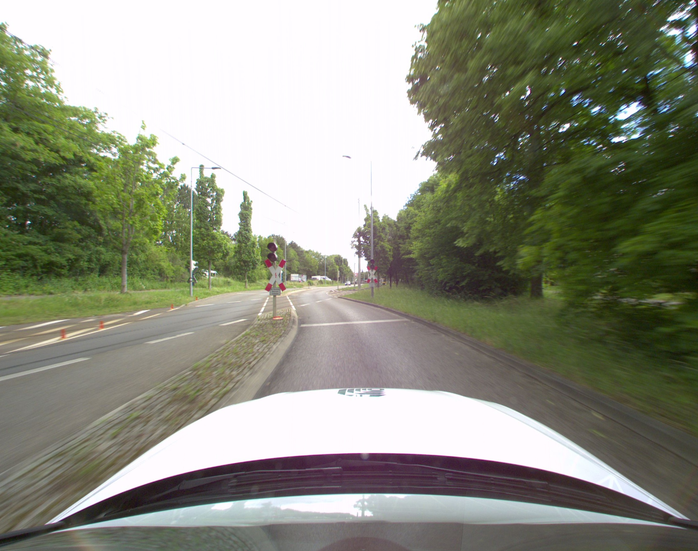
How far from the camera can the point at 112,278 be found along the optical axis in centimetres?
2224

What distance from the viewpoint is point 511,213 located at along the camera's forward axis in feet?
31.5

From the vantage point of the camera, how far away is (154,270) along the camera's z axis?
92.1 feet

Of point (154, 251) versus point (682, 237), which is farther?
point (154, 251)

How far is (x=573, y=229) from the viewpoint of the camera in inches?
172

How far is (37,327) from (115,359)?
22.7 ft

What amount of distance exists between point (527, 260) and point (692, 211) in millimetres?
1833

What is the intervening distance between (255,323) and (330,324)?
8.88 ft

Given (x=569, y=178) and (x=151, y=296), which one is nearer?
(x=569, y=178)

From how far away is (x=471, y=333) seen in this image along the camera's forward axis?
6.77 metres

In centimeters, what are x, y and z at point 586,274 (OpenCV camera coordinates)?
(356, -2, 415)

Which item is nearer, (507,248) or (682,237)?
(682,237)

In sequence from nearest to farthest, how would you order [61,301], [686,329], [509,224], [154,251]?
1. [686,329]
2. [509,224]
3. [61,301]
4. [154,251]

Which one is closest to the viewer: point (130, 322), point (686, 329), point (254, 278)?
point (686, 329)

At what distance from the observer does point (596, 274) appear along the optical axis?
15.7 ft

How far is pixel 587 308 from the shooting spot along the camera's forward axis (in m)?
6.37

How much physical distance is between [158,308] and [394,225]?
27.8 metres

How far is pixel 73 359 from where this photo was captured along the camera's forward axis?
6.12m

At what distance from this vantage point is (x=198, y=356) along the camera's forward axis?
6112 mm

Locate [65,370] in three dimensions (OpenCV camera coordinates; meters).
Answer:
(-5.16, 1.71, 5.34)

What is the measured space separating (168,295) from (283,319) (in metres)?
13.6

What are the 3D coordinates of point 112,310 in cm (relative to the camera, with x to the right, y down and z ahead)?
(-1156, 172, 1431)

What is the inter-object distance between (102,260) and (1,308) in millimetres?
10823
